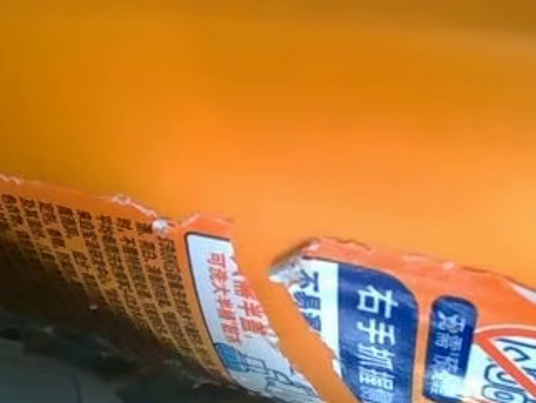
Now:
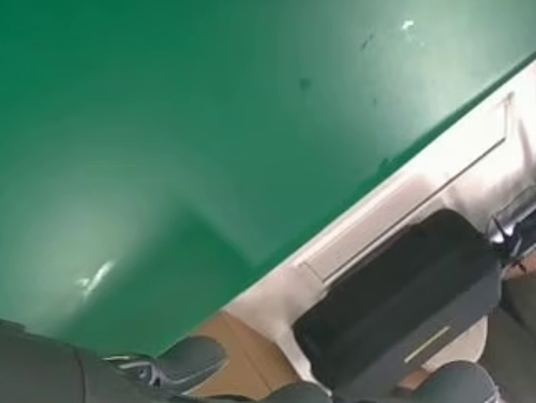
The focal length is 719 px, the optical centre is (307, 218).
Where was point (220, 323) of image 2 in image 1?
out of view
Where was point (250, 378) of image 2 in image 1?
out of view
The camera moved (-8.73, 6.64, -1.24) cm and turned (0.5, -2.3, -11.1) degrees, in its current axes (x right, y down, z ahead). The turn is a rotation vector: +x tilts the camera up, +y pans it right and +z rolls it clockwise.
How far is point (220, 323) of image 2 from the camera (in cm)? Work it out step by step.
In image 1: out of view, so can't triangulate
Depth: about 71.8 cm
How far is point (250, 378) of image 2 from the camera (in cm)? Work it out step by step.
In image 1: out of view, so can't triangulate
Depth: about 68.7 cm
